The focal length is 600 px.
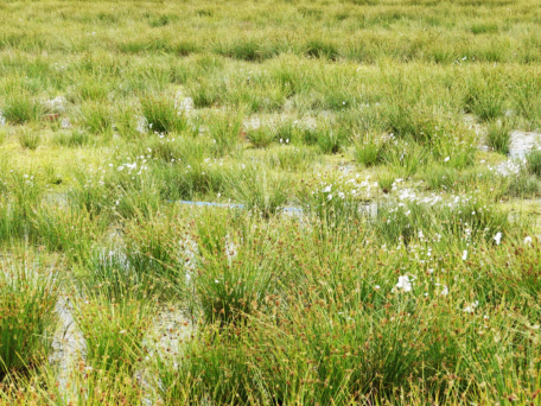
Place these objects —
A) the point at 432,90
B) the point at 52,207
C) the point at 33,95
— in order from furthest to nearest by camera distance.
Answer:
1. the point at 33,95
2. the point at 432,90
3. the point at 52,207

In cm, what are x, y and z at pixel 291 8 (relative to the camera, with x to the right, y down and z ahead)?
(59, -542, 1662)

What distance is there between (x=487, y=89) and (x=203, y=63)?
4.69m

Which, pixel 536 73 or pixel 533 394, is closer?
pixel 533 394

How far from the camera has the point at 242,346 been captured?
233 cm

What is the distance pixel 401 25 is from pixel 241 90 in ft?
22.5

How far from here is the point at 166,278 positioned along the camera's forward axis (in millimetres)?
3119

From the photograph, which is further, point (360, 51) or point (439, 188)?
point (360, 51)

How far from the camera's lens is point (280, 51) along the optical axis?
10440 mm

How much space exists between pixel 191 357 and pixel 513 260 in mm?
1521

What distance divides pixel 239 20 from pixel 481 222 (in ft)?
40.5

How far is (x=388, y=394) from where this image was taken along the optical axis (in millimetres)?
2200

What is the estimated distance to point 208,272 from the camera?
9.46 ft

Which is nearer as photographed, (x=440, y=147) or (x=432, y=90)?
(x=440, y=147)

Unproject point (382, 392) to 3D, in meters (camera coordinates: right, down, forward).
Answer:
(0.41, 0.68, 2.13)

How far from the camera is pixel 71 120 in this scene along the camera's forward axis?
7.02 metres

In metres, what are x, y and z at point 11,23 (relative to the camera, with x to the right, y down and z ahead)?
(-6.22, -4.32, 14.71)

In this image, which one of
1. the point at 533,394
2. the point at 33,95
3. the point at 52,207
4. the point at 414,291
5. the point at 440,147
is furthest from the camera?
the point at 33,95

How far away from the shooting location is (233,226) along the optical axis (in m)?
3.53

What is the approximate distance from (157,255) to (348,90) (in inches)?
177

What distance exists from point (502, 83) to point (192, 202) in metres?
4.68

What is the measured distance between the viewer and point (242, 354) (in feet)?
7.63

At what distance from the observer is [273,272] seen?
2963 mm
